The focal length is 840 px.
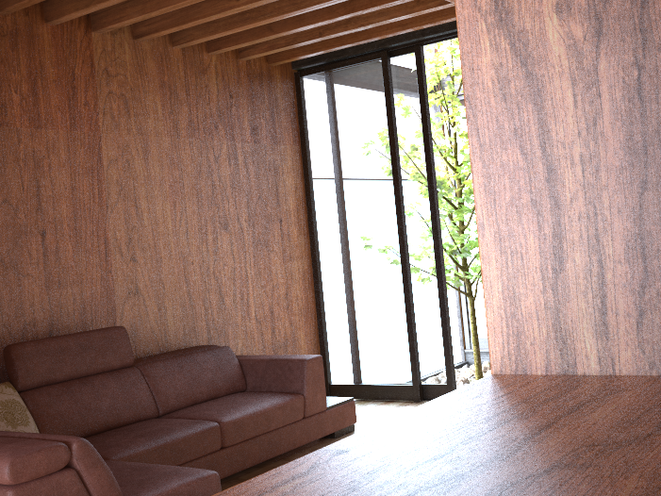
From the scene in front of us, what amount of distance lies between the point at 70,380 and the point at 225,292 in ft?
4.43

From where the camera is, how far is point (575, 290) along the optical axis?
0.77m

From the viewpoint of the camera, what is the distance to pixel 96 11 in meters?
4.44

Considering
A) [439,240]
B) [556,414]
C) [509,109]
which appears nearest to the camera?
[556,414]

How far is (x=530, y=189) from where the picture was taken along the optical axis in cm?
79

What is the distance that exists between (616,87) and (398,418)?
35 cm

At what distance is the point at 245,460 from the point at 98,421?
695 mm

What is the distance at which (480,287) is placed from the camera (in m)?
7.36

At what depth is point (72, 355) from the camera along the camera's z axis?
3.97 meters

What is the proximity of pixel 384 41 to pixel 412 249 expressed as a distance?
1356 mm

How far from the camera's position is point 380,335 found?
552 cm

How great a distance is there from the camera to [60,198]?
168 inches

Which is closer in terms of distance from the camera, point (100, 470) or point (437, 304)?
point (100, 470)

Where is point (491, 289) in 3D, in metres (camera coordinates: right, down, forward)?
(0.16, 0.04, 0.83)

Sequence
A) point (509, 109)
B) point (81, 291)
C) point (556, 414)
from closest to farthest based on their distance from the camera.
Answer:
point (556, 414), point (509, 109), point (81, 291)

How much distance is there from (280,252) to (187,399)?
150 cm

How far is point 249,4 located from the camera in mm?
4182

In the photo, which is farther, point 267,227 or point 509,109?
point 267,227

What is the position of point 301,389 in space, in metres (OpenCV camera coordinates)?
(-0.15, 0.74, 4.44)

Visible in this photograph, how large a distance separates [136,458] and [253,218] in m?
2.15

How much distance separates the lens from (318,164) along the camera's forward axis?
18.9 feet

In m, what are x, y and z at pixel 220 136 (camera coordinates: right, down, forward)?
(-0.68, -0.69, 5.18)

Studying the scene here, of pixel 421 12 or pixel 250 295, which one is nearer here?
pixel 421 12
